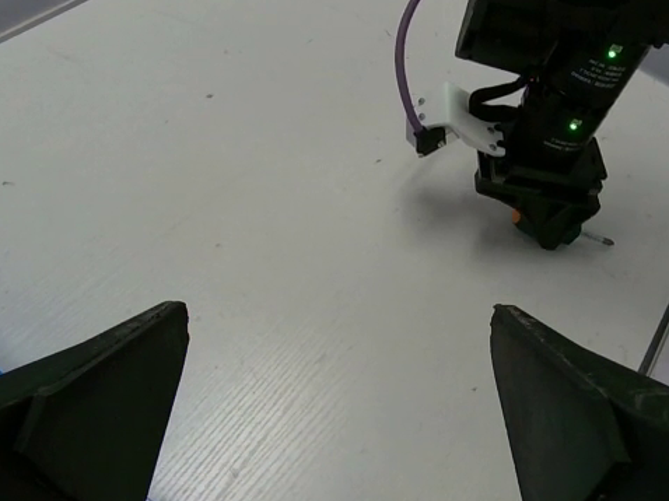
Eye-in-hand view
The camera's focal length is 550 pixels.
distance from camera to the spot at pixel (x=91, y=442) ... 10.0 cm
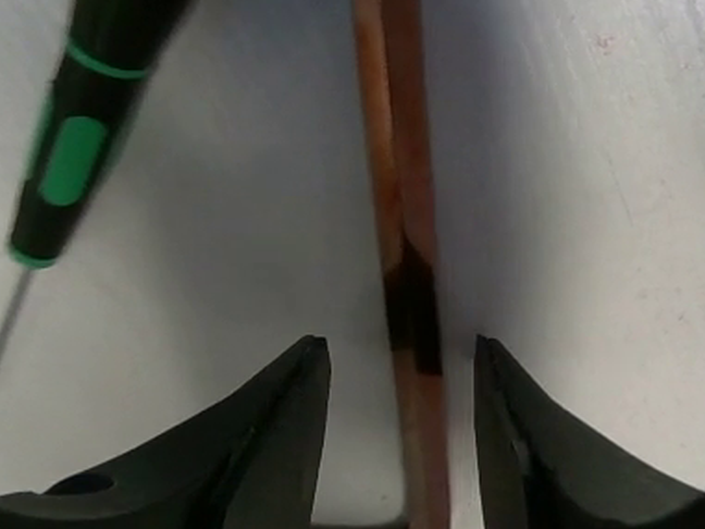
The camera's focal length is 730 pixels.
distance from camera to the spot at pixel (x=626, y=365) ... 14.4 cm
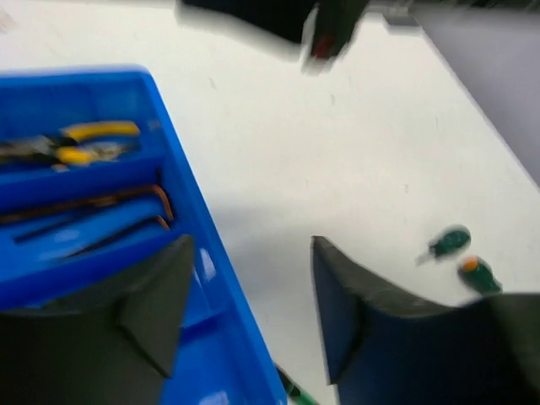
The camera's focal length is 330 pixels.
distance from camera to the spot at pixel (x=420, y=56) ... 73.3 cm
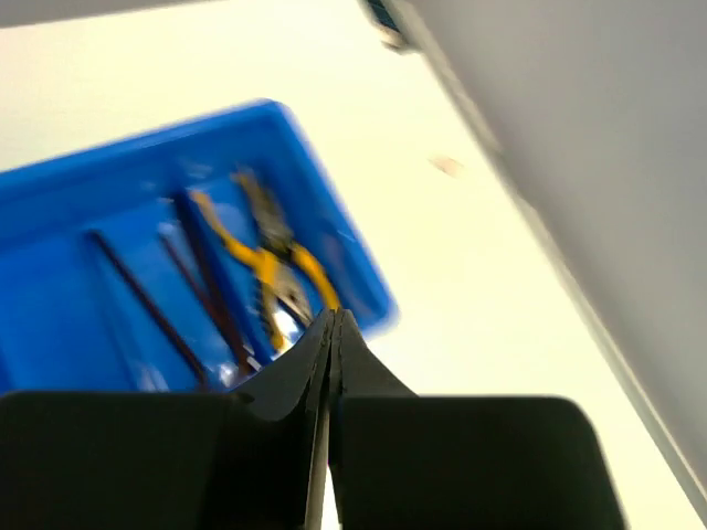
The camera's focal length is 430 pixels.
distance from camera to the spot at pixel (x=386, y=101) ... 47.6 cm
